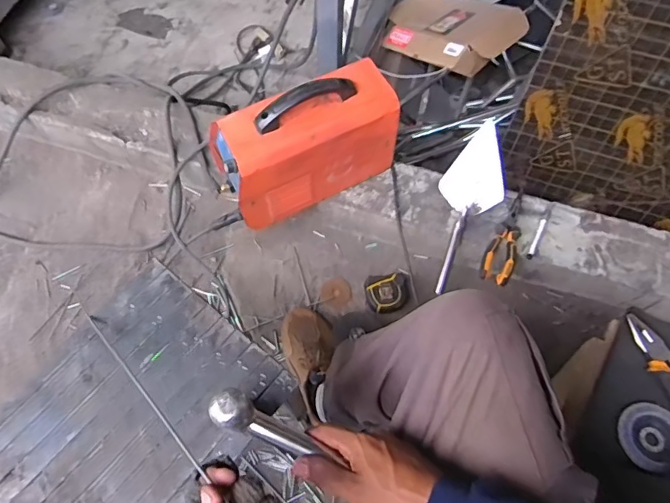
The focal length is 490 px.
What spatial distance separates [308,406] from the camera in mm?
839

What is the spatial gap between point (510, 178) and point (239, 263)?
2.051 ft

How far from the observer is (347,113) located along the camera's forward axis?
849 mm

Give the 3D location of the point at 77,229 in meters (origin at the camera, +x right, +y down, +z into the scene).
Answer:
(-0.595, -0.050, 1.105)

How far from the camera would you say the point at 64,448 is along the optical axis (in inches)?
20.82

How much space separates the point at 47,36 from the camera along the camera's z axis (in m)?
1.75

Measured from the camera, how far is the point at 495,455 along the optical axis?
0.47 metres

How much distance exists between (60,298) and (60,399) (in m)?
0.55

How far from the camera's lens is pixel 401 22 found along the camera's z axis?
4.775ft

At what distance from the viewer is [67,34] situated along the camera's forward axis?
68.82 inches

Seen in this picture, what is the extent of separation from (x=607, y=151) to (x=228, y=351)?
2.746 ft

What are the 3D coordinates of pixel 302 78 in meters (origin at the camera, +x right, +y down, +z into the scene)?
(-0.115, -0.592, 1.679)

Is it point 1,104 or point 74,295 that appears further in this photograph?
point 1,104

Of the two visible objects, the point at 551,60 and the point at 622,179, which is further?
the point at 622,179

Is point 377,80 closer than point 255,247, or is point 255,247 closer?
point 377,80

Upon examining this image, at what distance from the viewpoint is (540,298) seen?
3.339ft

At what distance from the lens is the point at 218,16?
1.83 meters

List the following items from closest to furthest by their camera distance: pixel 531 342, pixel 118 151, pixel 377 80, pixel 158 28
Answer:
1. pixel 531 342
2. pixel 377 80
3. pixel 118 151
4. pixel 158 28

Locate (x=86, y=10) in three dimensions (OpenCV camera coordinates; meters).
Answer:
(-0.950, -0.920, 1.845)

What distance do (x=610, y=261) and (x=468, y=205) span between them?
0.28 metres

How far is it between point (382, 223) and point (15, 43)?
168.3cm

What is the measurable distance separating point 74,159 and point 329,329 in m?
0.77

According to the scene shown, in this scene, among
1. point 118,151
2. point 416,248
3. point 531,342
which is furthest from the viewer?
point 118,151
